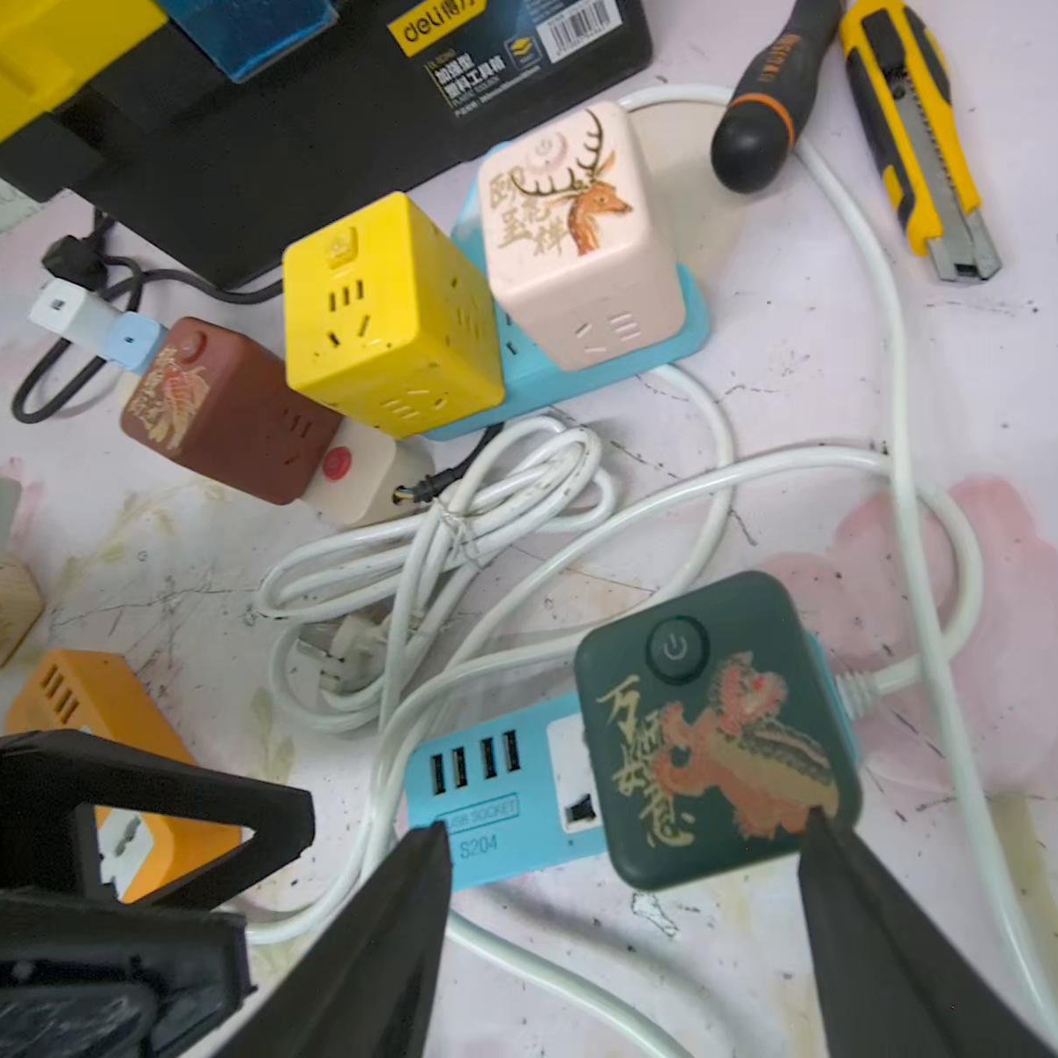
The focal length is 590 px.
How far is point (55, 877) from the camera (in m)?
0.16
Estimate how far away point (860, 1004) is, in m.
0.07
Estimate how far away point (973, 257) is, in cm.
22.5
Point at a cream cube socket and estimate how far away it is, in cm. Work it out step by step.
Location: (582, 266)
Endpoints: (486, 270), (654, 214)
Span in pixels = √((654 − 486)² + (270 − 214)²) = 177 px
True span ≈ 5.7 cm
Depth = focal length × true span / span in pixels = 590 × 5.7 / 177 = 19.0 cm
